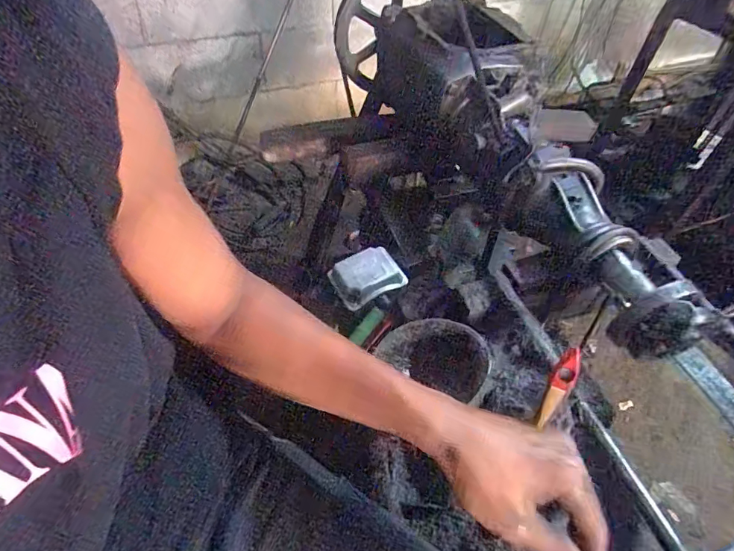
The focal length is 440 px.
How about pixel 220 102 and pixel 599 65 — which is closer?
pixel 220 102

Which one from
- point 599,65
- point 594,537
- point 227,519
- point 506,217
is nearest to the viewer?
point 594,537

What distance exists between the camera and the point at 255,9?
141.5 cm

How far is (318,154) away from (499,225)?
352mm

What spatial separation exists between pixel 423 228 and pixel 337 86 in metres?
1.092

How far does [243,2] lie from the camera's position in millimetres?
1413

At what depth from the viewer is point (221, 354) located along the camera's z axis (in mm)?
362

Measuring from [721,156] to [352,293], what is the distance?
1589 mm

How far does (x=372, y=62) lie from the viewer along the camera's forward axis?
0.858 metres

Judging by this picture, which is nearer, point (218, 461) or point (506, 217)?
point (218, 461)

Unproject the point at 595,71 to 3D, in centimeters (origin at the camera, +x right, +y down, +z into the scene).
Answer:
(110.8, -98.8, 212.3)

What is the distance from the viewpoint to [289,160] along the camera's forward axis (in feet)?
2.670

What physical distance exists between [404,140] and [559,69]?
1.679 meters

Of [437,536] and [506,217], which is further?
[506,217]

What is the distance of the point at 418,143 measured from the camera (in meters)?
0.709

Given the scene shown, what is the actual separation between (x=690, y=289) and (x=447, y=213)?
13.99 inches

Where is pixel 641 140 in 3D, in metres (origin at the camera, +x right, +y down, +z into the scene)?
(1.157, -0.569, 1.850)

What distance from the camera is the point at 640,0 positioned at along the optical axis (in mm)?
1793

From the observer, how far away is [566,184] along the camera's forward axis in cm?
50.8

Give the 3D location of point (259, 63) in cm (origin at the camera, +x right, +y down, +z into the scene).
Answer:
(-37.0, -73.4, 151.4)

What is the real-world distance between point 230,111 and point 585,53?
167.0 cm

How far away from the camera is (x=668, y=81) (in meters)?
2.255

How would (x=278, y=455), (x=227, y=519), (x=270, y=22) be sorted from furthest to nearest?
(x=270, y=22)
(x=278, y=455)
(x=227, y=519)
